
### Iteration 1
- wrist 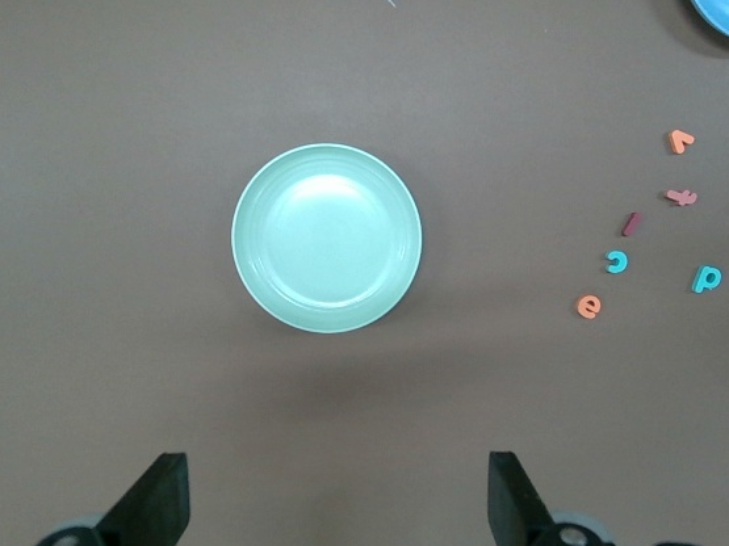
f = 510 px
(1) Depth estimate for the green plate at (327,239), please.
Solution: 54.9 cm
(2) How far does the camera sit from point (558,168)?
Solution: 54.7 cm
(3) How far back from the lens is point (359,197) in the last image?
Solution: 54.2 cm

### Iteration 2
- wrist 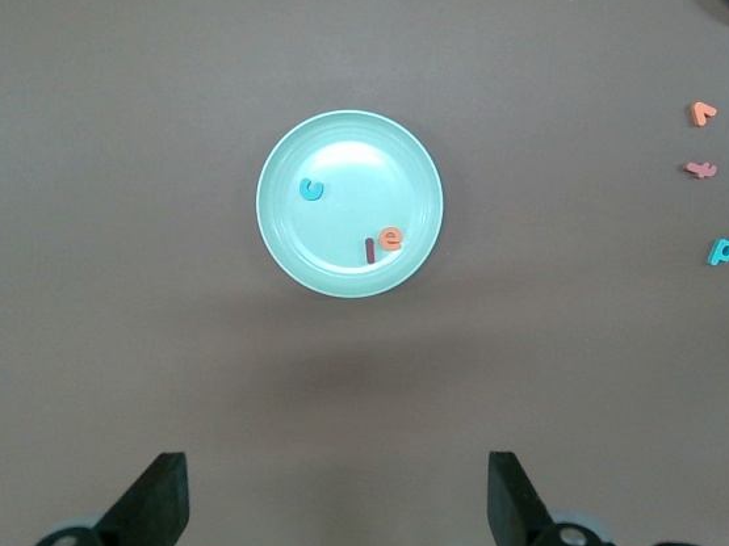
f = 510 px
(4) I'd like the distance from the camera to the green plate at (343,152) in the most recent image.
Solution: 54.6 cm
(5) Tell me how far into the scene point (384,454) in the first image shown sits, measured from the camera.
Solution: 59.3 cm
